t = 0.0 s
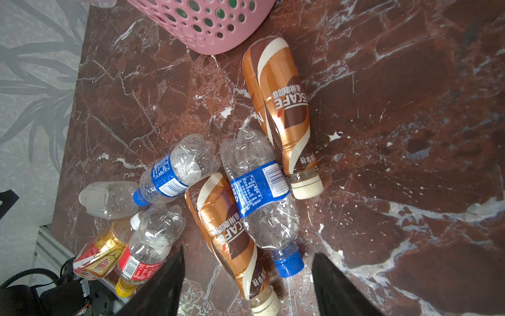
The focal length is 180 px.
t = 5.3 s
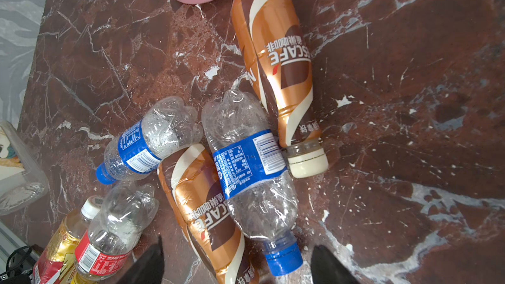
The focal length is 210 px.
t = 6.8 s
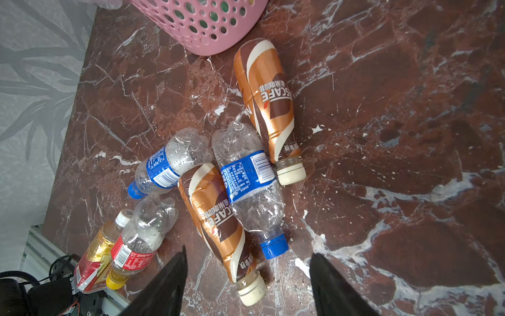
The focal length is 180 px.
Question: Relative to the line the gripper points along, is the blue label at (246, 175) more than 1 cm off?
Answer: Yes.

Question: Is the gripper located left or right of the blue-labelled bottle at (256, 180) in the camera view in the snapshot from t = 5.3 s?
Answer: Left.

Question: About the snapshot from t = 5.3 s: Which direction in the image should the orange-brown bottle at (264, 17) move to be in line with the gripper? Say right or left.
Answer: Left.

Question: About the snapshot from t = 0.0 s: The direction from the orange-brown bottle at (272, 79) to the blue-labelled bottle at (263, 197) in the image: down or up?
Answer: Down.

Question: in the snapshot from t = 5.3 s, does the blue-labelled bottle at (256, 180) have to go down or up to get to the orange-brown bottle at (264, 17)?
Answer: Up.

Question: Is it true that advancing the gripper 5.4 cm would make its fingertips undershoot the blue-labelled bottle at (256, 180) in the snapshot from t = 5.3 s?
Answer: Yes.

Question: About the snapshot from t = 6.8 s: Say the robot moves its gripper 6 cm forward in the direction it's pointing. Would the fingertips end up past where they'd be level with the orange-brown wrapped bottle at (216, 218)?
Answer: No.

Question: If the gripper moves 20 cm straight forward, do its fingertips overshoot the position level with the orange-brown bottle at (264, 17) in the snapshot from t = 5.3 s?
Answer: Yes.

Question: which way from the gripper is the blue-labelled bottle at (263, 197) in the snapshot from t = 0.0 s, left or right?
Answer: Right.

